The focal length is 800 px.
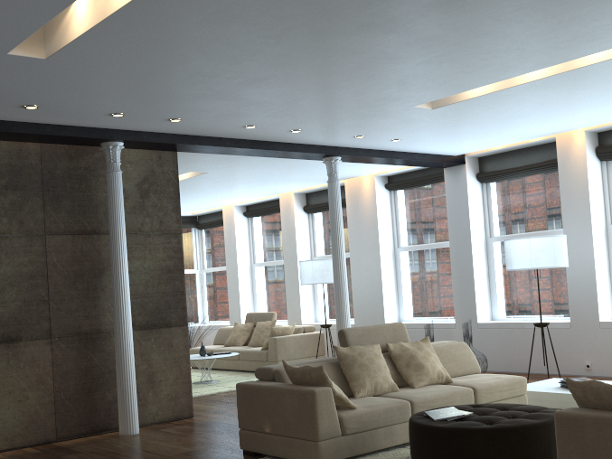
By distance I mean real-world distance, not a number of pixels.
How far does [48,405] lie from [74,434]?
0.40 m

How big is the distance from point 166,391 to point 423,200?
557cm

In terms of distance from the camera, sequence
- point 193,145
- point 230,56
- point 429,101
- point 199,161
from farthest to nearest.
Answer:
1. point 199,161
2. point 193,145
3. point 429,101
4. point 230,56

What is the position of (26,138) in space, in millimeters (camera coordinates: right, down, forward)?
(-2620, -851, 7511)

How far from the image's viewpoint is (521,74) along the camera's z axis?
684 centimetres

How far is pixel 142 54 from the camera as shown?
5527mm

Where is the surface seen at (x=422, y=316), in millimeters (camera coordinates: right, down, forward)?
(1794, 1344, 12329)

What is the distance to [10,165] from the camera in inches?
299

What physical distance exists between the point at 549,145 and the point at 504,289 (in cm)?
206

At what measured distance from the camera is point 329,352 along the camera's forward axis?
44.2 feet

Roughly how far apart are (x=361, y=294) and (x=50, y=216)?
6228 millimetres

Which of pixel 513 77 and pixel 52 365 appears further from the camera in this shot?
pixel 52 365

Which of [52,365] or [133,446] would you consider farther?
[52,365]

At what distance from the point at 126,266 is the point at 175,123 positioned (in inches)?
59.1

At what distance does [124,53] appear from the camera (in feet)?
18.0

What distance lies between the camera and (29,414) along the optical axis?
7.45 m

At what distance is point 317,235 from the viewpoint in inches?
562

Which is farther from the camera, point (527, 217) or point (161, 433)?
point (527, 217)

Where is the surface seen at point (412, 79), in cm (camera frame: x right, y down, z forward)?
(89, -125, 673)

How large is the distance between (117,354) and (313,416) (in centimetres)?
283

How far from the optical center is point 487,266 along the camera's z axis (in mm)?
11366

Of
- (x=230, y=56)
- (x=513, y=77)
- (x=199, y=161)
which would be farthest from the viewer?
(x=199, y=161)

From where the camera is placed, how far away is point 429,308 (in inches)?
481
